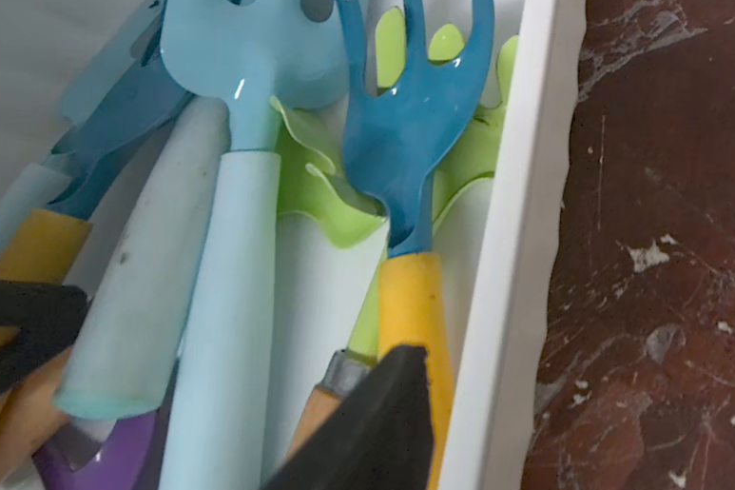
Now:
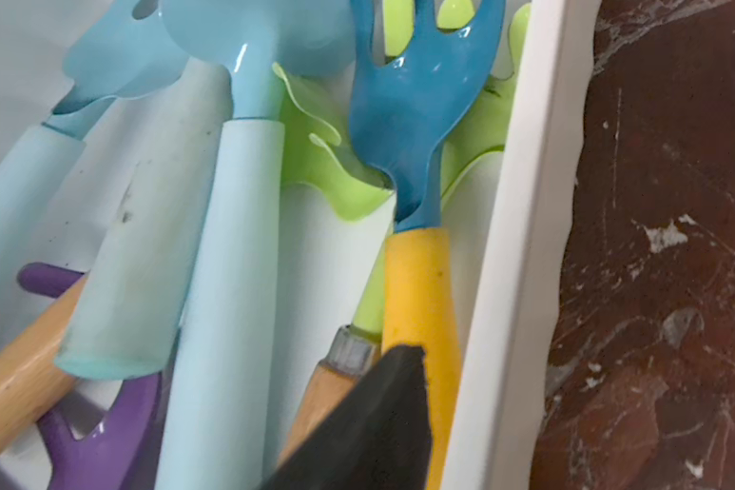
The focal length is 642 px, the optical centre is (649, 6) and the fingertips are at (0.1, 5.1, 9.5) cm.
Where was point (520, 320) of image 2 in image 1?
[510, 337]
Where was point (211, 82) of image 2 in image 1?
[210, 117]
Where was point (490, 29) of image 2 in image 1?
[479, 60]
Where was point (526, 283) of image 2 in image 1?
[516, 302]
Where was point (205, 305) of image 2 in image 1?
[204, 333]
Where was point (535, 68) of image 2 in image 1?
[523, 98]
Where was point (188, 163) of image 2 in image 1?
[186, 200]
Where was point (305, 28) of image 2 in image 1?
[301, 62]
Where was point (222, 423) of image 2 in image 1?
[220, 448]
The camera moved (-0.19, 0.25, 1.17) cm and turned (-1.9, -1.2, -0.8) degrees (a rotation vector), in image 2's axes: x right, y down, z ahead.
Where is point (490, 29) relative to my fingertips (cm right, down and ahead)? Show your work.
Same point in image 1: (479, 60)
Lens distortion: small
With the camera's turn undone = (479, 60) rotated by (1.9, 1.2, 0.8) degrees = (493, 36)
Shift in y = 36 - 29 = 7 px, too small to triangulate
Depth by eye: about 19.1 cm
Right of the camera = (x - centre x) * depth / focal length = (490 - 649) * 19.1 / 642 = -4.7 cm
Down from the camera = (y - centre y) * depth / focal length = (29 - 6) * 19.1 / 642 = 0.7 cm
From the fingertips = (right, down, depth) - fingertips = (-4.7, 0.7, 19.1) - (0.1, 5.1, 9.5) = (-4.8, -4.4, 9.6) cm
Is that point where the fingertips would close? no
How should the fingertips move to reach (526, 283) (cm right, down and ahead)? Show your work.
Same point in image 1: (516, 302)
Lens distortion: small, but non-square pixels can throw off triangulation
Depth by eye: about 12.7 cm
Right of the camera: about -2.4 cm
Down from the camera: about 5.1 cm
From the fingertips = (right, down, depth) - fingertips = (-2.4, 5.1, 12.7) - (0.1, 5.1, 9.5) = (-2.5, 0.0, 3.2) cm
Is that point where the fingertips would close? no
